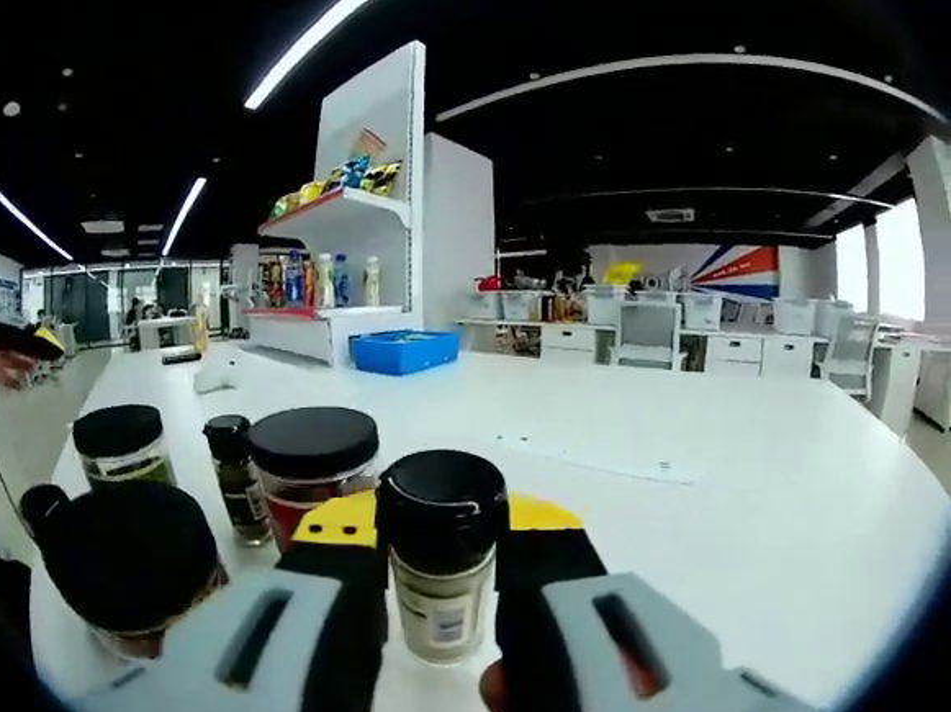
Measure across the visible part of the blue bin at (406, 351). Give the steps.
Real span ≈ 31.9 cm
Edge pixels: (349, 352), (457, 352)
Span in pixels = 457 − 349 = 108 px
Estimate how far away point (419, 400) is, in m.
0.665
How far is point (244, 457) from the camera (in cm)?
21.9
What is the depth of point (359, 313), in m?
1.052
